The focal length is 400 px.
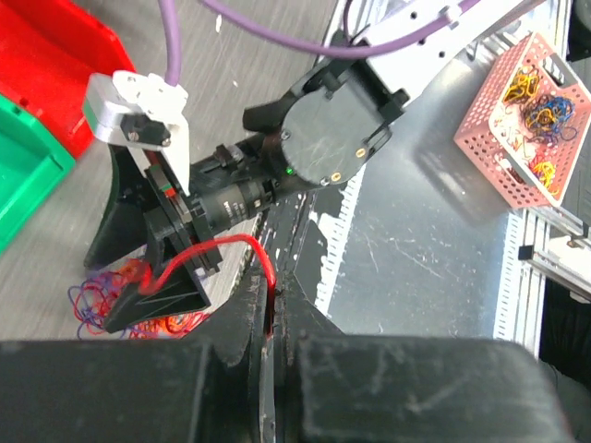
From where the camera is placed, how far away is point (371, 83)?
30.0 cm

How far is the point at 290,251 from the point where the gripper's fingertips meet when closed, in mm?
394

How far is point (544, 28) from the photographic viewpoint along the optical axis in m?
0.963

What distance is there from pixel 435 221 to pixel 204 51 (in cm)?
45.2

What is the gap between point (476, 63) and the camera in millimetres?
818

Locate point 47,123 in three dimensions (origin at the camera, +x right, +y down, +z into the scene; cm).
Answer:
(-23.3, -9.3, 36.1)

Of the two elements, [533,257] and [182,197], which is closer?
[182,197]

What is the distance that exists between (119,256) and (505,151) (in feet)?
2.039

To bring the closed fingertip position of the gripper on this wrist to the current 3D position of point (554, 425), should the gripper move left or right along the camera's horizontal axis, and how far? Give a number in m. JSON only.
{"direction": "right", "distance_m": 0.030}

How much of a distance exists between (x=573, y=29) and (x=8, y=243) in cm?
169.7

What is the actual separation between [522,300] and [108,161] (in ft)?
2.429

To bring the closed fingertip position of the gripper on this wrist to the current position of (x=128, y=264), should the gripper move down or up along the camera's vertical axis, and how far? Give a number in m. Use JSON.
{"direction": "down", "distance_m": 0.028}

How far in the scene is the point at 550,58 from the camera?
0.813 meters

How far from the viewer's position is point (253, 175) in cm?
29.2

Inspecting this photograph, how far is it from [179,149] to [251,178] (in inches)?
2.54

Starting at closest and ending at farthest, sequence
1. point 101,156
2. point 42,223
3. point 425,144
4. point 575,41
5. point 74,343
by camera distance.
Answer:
point 74,343
point 42,223
point 101,156
point 425,144
point 575,41

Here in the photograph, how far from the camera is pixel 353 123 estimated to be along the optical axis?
23.8 cm

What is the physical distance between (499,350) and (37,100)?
1.668 feet

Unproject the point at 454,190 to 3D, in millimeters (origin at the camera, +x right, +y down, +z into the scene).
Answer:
(281, -55, 721)

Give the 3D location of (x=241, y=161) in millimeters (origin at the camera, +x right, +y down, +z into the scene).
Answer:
(-40, -44, 292)

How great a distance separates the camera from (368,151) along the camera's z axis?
0.247 meters

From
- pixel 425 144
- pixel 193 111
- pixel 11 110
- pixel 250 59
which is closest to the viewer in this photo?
pixel 11 110

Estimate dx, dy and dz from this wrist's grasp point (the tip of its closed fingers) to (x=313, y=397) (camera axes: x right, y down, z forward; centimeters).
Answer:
(1.2, -0.4, -11.5)

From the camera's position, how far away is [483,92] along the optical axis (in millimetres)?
772

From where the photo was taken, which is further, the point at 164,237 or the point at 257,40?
the point at 257,40

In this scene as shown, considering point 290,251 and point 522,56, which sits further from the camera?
point 522,56

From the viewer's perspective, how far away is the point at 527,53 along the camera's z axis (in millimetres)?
798
